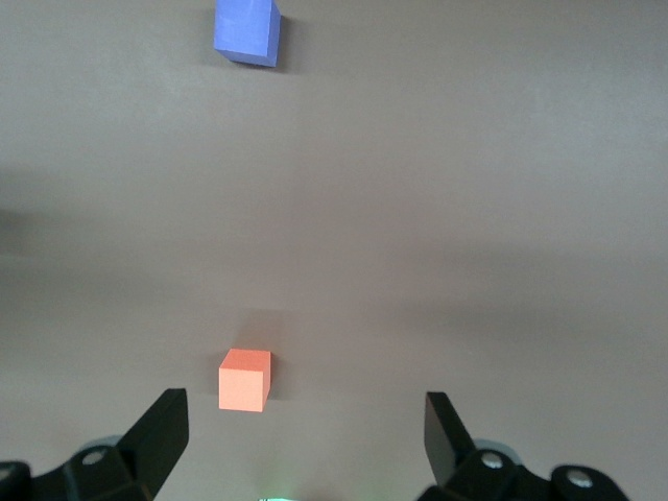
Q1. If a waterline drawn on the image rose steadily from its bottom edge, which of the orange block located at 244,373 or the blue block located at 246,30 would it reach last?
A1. The blue block

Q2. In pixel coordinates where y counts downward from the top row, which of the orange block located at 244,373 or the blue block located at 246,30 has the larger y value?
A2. The orange block

